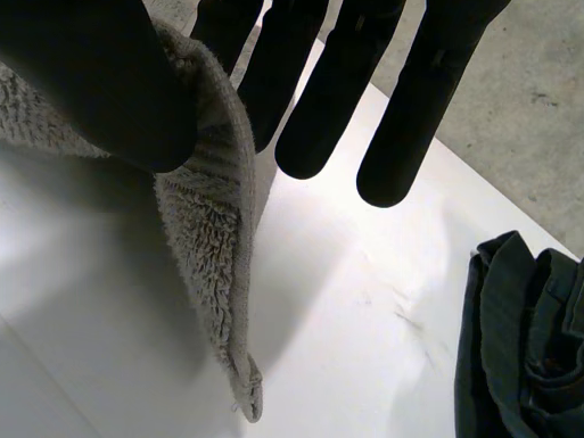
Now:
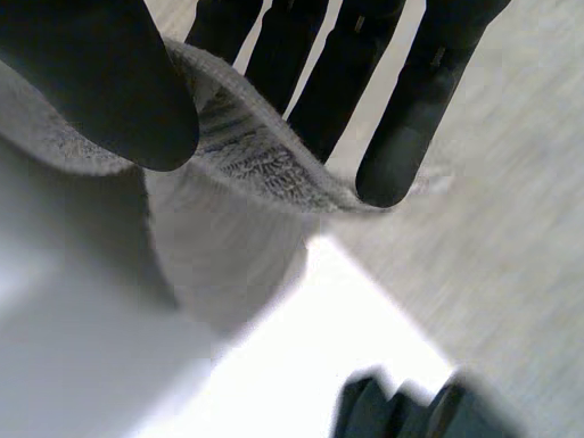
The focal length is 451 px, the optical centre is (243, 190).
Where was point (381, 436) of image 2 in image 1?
[525, 289]
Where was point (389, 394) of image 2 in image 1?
[530, 254]
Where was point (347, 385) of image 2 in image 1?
[480, 248]
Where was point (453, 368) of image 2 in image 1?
out of view
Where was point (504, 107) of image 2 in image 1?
out of view
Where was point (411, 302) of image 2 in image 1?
[541, 200]
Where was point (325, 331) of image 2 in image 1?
[448, 208]
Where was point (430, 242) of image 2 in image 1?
[562, 129]
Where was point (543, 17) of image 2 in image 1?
out of view
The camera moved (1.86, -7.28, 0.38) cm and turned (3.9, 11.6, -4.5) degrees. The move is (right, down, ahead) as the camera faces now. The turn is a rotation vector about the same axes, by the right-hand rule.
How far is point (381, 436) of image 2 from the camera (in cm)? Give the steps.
In image 1: (525, 289)
Lens distortion: small
Corrected for the turn = (525, 289) rotated by (-3.9, -11.6, 4.5) degrees = (406, 328)
Shift in y = 328 - 436 = -108 px
Pixels from centre = 328 - 190 = 138 px
Depth = (focal length * move down - pixels from centre * move ahead) / shift = (451 * (-7.28) - 138 * 0.38) / (-108) = (-3283.28 - 52.44) / (-108) = -3335.72 / (-108) = 30.9 cm
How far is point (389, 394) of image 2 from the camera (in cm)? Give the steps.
In image 1: (530, 254)
Lens distortion: small
Corrected for the turn = (530, 254) rotated by (-3.9, -11.6, 4.5) degrees = (411, 295)
Shift in y = 295 - 394 = -99 px
Pixels from centre = 295 - 190 = 105 px
Depth = (focal length * move down - pixels from centre * move ahead) / shift = (451 * (-7.28) - 105 * 0.38) / (-99) = (-3283.28 - 39.9) / (-99) = -3323.18 / (-99) = 33.6 cm
